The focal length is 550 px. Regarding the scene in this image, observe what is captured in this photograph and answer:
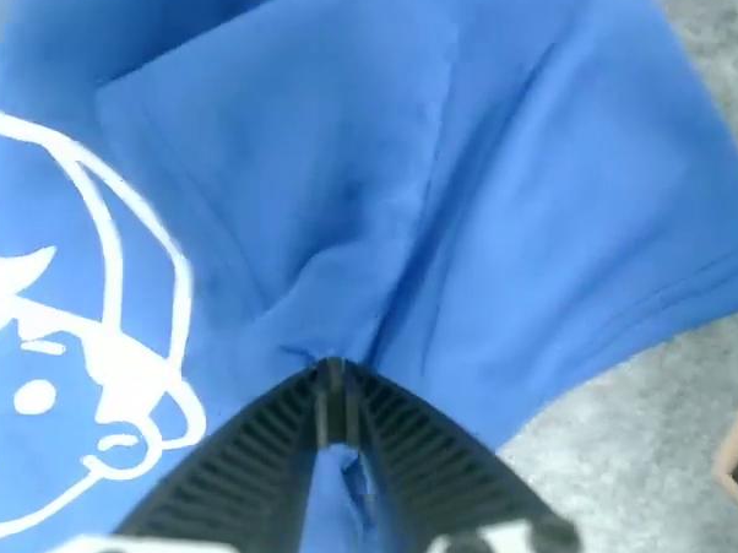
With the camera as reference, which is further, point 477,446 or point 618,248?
point 618,248

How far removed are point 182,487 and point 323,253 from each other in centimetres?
7.1

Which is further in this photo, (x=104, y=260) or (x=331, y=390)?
(x=104, y=260)

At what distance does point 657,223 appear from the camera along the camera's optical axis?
14.9cm

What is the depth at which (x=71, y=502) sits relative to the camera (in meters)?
0.184

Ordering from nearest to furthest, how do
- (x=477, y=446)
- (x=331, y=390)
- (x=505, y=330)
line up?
(x=477, y=446) < (x=331, y=390) < (x=505, y=330)

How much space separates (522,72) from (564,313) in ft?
0.203

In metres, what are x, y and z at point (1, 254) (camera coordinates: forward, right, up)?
(0.153, -0.100, 0.006)

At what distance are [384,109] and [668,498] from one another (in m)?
0.162

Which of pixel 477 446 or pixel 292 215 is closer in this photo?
pixel 477 446

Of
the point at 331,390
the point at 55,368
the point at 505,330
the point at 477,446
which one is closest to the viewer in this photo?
the point at 477,446

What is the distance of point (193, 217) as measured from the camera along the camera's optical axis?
0.502ft

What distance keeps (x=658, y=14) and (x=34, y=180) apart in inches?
6.36

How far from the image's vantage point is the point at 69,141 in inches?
5.66

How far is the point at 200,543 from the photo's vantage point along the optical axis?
7.9cm

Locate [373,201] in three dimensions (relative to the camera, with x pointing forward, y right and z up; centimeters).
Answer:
(13.8, 0.1, 1.9)

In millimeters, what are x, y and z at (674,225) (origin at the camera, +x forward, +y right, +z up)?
(150, 83, 14)

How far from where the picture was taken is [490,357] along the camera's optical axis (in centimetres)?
14.4

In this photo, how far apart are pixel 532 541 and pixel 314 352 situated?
0.084m

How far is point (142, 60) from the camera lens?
13.7 cm

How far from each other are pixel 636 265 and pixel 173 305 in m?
0.133

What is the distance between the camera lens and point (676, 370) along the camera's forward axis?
6.77 inches

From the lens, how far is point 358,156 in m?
0.136
